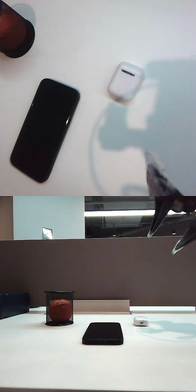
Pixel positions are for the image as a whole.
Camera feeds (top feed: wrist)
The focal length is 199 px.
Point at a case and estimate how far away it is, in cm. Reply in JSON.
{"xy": [125, 81], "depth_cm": 30.0}
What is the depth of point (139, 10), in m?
0.333
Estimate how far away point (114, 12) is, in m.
0.348
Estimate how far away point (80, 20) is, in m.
0.370
